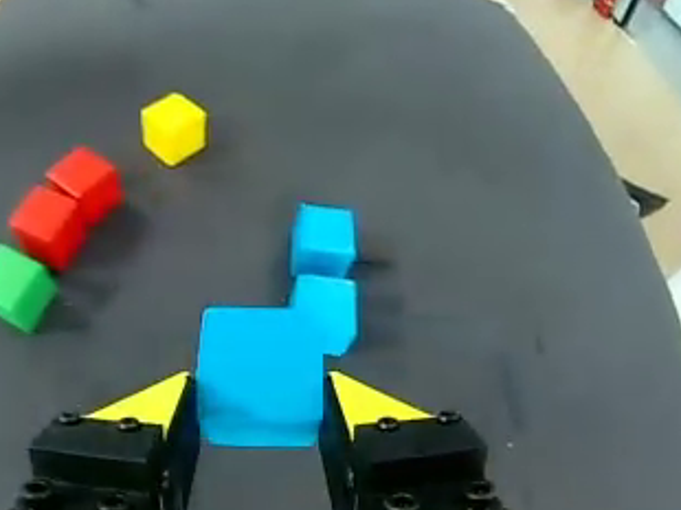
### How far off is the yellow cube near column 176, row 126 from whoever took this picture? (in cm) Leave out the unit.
28.8

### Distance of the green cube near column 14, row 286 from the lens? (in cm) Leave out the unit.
20.1

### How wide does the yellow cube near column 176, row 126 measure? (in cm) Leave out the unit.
4.6

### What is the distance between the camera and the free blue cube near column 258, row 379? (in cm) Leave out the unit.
10.2

